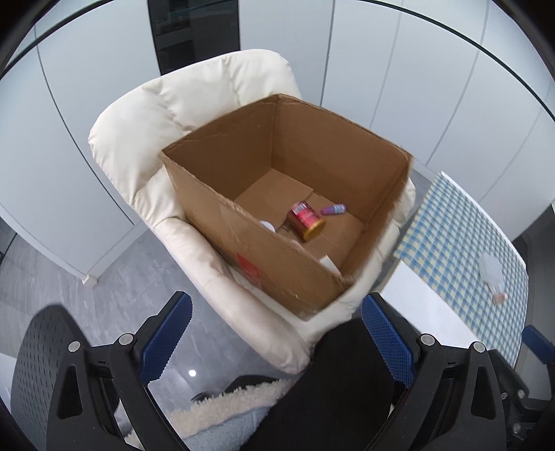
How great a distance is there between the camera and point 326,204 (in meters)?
0.48

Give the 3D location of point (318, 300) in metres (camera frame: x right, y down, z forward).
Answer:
(0.049, 0.076, 0.238)

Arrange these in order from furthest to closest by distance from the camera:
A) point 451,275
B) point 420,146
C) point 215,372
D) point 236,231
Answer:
1. point 420,146
2. point 215,372
3. point 451,275
4. point 236,231

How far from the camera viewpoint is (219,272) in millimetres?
289

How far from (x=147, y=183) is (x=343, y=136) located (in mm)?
364

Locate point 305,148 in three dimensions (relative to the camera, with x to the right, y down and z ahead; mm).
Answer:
(62, -185, 426)

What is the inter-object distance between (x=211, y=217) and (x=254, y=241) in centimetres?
7.7

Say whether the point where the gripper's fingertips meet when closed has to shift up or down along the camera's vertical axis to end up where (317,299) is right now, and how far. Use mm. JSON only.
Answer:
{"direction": "down", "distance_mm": 41}

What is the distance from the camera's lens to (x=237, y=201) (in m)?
0.48

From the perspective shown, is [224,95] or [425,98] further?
[425,98]

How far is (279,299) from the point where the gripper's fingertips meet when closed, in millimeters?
228

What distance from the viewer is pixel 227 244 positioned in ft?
1.01

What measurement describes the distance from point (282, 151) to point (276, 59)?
252 millimetres

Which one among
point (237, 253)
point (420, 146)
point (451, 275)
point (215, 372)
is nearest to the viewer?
point (237, 253)

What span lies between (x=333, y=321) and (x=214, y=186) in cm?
34.3

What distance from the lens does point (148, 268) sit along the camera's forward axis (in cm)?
82.1

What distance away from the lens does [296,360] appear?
243 millimetres

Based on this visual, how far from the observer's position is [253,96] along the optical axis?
1.390ft

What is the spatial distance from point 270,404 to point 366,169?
42.4 cm

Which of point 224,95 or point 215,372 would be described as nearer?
point 224,95

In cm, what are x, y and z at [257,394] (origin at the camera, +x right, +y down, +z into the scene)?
(-2.6, 21.8, 23.2)

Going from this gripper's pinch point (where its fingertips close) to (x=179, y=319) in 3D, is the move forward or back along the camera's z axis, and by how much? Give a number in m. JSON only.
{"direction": "back", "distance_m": 0.040}

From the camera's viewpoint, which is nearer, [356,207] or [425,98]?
[356,207]

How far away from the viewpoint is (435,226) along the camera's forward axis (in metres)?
0.42

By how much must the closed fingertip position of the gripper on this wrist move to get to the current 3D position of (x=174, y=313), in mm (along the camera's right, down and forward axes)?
(-47, 2, -44)

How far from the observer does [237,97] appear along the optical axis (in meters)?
0.42

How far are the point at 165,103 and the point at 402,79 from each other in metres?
1.26
